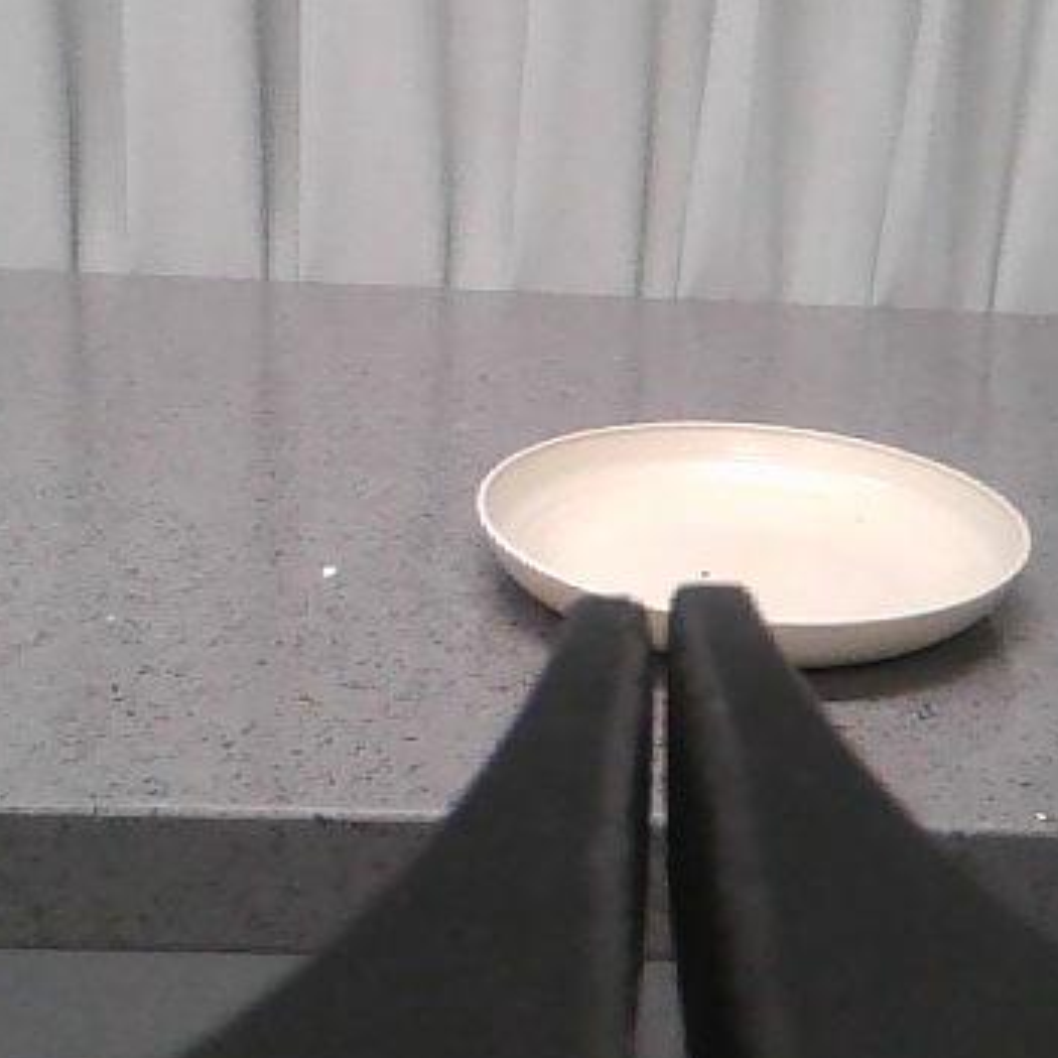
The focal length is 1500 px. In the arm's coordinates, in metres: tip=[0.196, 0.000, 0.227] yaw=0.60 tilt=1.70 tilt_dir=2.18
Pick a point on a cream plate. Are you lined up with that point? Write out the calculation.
Cream plate: at (754, 530)
Where the gripper would land if lowered vertically: below the image
Offset right in the image ≈ 0.054 m
Offset up in the image ≈ 0.417 m
Image right, in the arm's axes = (cos(yaw), sin(yaw)) = (cos(0.60), sin(0.60)) = (0.825, 0.565)
Image up, in the arm's axes = (-sin(yaw), cos(yaw)) = (-0.565, 0.825)
Move = offset right × image right + offset up × image up = 0.054 × (0.825, 0.565) + 0.417 × (-0.565, 0.825) = (-0.191, 0.375) m
Goal = tip + move = (0.196, 0.000) + (-0.191, 0.375) = (0.005, 0.375) m
Length of the move = √((-0.191)² + 0.375²) = 0.421 m
Lined up (within 0.02 m)? 0.421 ≥ 0.02, so no
